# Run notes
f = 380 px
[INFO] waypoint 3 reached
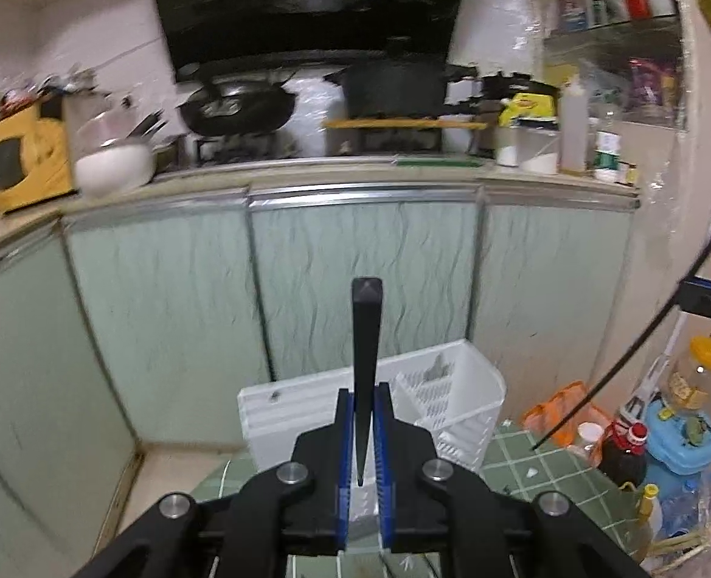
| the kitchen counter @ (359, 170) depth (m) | 0.67 |
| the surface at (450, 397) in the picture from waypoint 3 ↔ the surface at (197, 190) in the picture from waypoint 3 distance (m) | 0.57 |
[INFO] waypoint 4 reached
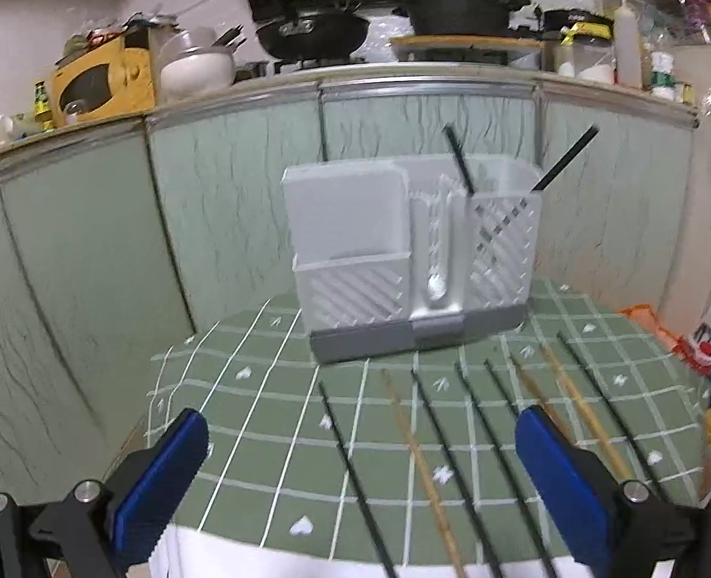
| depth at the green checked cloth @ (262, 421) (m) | 0.31 |
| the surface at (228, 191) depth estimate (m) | 0.82 |
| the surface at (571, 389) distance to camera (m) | 0.31 |
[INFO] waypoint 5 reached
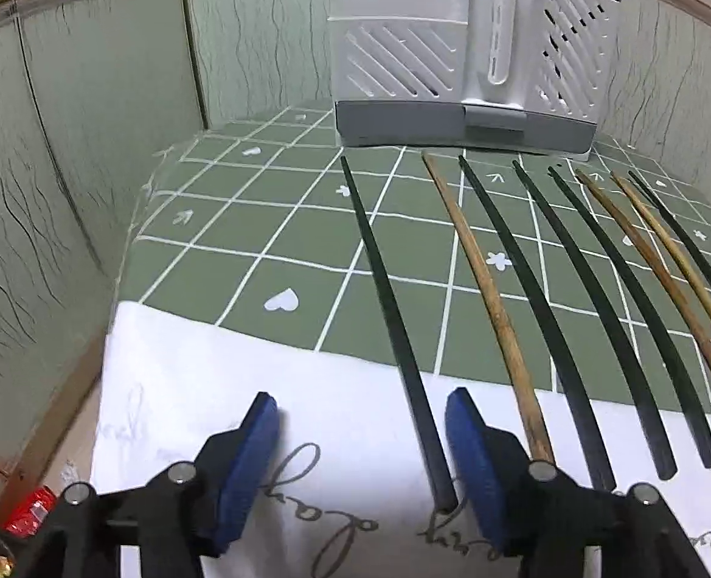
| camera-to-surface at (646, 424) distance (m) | 0.11 |
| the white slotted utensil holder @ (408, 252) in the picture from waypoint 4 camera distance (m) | 0.33 |
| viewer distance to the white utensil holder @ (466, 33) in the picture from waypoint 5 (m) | 0.22 |
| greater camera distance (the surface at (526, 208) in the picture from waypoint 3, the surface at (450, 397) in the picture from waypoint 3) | surface at (526, 208) in the picture from waypoint 3 |
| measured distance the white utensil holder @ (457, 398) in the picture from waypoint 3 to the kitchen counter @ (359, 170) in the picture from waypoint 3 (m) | 0.45 |
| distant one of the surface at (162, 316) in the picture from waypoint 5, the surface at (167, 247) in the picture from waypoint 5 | surface at (167, 247) in the picture from waypoint 5 |
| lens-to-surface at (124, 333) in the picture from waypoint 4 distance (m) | 0.74 |
